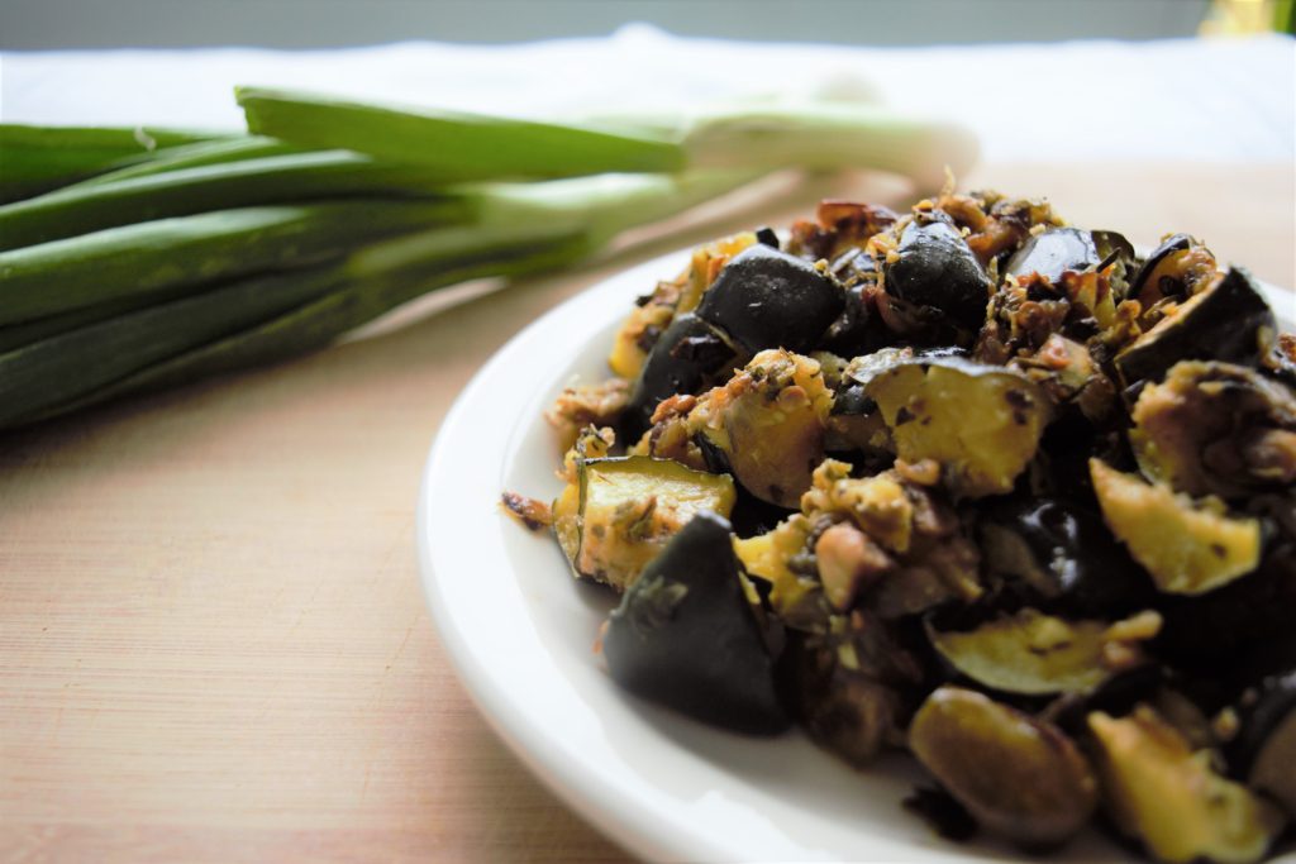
Operator: What is the maximum extent of the charred vegetable chunk located at (1043, 650), in metres? Digits only.
Robot: 0.026
Operator: Tell me the width of the dark squash skin located at (696, 635) in the real world. Use metres. Digits only.
Robot: 0.025
Operator: Report the depth value at the charred vegetable chunk located at (1043, 650). Use metres. Digits only.
Robot: 0.198
